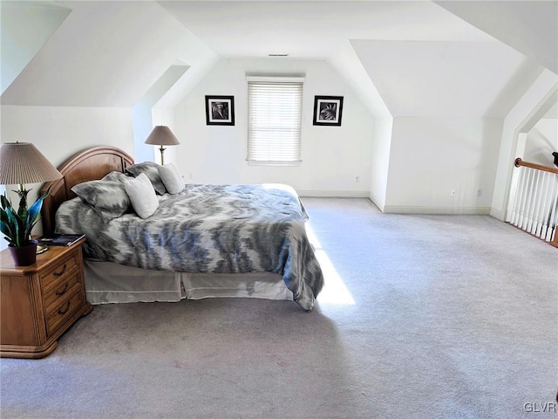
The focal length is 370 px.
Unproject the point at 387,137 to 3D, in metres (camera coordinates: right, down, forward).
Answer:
(1.65, -1.10, 5.60)

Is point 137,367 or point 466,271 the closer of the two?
point 137,367

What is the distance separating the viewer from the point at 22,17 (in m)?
2.48

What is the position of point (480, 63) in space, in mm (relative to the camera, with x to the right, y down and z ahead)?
(2421, -1752, 4410)

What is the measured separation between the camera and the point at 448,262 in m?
3.72

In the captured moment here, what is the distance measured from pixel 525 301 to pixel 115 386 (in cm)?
303

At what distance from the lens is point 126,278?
112 inches

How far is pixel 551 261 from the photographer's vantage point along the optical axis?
3.80 metres

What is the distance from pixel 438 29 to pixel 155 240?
127 inches

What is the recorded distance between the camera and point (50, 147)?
2.87 m

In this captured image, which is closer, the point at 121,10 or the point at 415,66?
the point at 121,10

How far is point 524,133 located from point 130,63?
503 cm

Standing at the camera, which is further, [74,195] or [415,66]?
[415,66]

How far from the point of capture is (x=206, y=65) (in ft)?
18.4

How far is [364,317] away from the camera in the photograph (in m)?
2.69

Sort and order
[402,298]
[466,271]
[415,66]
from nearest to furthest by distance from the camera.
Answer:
[402,298] → [466,271] → [415,66]

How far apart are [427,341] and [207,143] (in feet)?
16.3

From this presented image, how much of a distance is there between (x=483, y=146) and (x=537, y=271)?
8.04 feet

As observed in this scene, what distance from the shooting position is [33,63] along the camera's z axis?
2.49 metres

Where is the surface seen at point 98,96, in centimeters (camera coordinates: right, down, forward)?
(-168, -106, 344)

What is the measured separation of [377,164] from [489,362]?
167 inches

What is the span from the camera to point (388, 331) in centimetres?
252

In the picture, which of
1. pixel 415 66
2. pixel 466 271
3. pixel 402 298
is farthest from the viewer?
pixel 415 66
